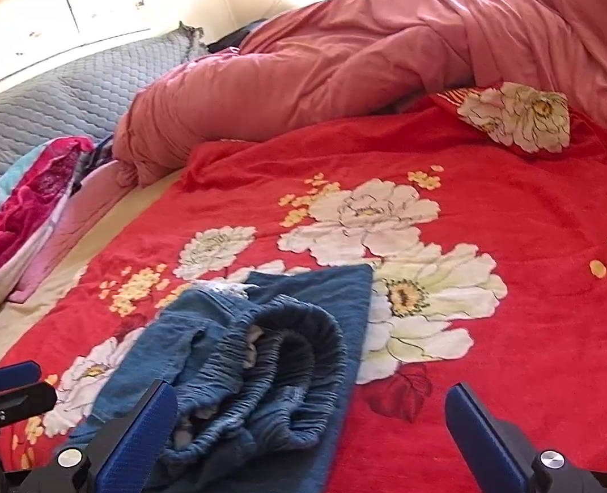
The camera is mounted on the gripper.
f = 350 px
Query: Along the viewing direction, how far away is the spot at pixel (542, 269), in inches?
Result: About 9.0 inches.
Query: Estimate how far from the lens the spot at pixel (382, 334) is. Give it in inches.
Result: About 9.1 inches.
Query: More than 40 inches between the camera and the spot at pixel (229, 58)? Write 1 for yes and 0 for no.
Result: 0
Query: Tell me the distance between the spot at pixel (450, 307) and the spot at pixel (137, 296). Give it in inches.
Result: About 14.1 inches.
Query: Which is nearer to us in this shot, the spot at pixel (453, 94) or the spot at pixel (366, 273)?
Result: The spot at pixel (366, 273).
